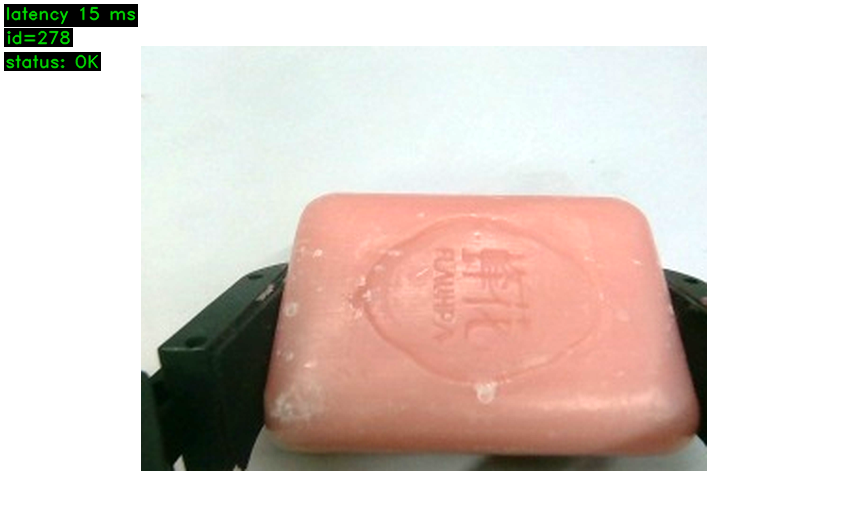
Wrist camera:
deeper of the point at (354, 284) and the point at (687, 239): The point at (687, 239)
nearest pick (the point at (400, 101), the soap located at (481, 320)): The soap located at (481, 320)
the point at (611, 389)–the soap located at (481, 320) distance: 0.022 metres
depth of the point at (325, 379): 0.062 metres
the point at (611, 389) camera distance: 0.062 metres
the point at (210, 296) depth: 0.107 metres
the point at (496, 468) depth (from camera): 0.084 metres
